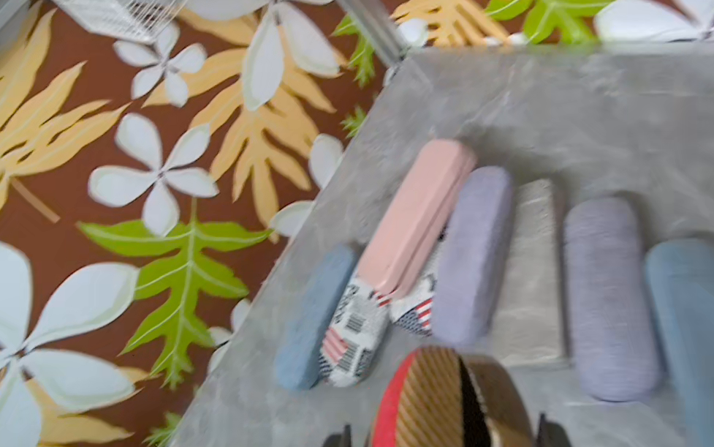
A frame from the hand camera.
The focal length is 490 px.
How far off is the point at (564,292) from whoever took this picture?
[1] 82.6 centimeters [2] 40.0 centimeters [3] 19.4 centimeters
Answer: 2
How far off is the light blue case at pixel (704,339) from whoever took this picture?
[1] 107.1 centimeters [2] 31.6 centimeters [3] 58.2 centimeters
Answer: 2
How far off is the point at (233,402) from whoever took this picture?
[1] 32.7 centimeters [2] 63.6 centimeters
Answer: 2
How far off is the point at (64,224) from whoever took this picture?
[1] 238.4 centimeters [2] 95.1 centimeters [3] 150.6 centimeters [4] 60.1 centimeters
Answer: 4
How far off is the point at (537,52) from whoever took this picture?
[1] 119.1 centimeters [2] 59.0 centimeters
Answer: 2
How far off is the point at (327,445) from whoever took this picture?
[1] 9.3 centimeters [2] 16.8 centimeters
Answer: 1
